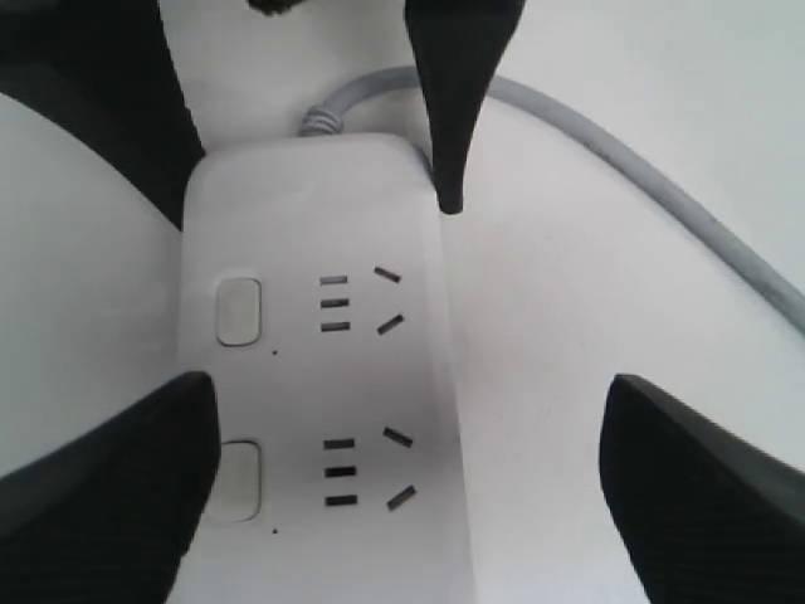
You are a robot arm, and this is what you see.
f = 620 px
1. remaining gripper advance to the power strip? Use a full sentence.
Along the gripper's pointing direction, the power strip lies ahead of the fingertips by 3.4 centimeters.
2. left or right of the gripper, the power strip? Use a full sentence.
With respect to the fingers, the power strip is located on the left.
